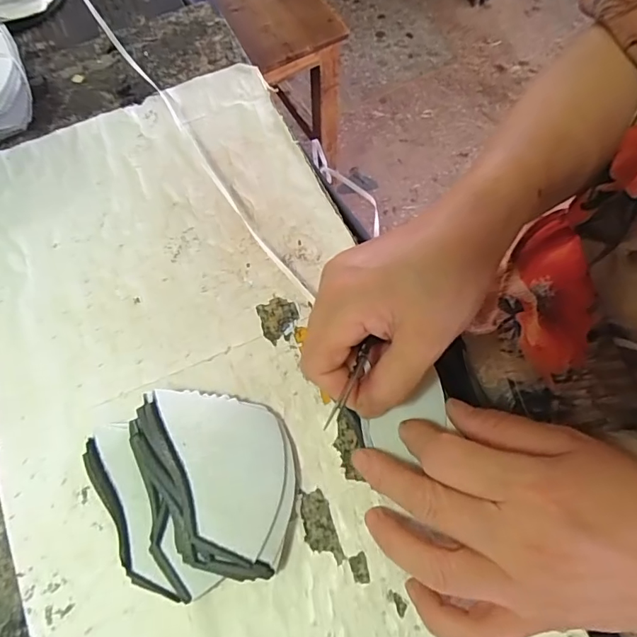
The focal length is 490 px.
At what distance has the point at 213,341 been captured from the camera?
0.306 metres

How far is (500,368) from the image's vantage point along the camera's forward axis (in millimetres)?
385

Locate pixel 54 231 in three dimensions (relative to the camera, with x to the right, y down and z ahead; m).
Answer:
(-0.190, -0.063, 0.334)

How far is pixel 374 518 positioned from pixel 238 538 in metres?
0.069

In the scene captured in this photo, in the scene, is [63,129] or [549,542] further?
[63,129]

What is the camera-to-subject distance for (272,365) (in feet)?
0.986

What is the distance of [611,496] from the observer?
218 millimetres

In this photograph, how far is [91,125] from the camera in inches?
14.44

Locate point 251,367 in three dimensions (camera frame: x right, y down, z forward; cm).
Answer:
(-4.2, 2.9, 30.0)

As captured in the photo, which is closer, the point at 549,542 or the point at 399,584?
the point at 549,542

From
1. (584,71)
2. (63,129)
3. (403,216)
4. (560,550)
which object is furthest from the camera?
(403,216)

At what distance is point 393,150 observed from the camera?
1.280m

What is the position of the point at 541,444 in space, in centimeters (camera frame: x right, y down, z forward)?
(10.8, 6.1, 25.0)

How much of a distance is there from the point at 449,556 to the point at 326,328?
116mm

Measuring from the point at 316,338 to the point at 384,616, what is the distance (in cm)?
14.2

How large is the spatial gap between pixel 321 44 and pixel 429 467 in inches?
27.50

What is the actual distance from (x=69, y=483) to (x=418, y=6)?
1666mm

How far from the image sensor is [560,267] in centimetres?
36.0

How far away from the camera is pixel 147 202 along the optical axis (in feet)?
1.119

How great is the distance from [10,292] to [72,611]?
0.640 feet

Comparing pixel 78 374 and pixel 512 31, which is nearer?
pixel 78 374

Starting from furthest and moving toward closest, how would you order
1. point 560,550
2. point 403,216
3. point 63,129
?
point 403,216 → point 63,129 → point 560,550

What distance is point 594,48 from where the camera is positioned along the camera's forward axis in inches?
11.55
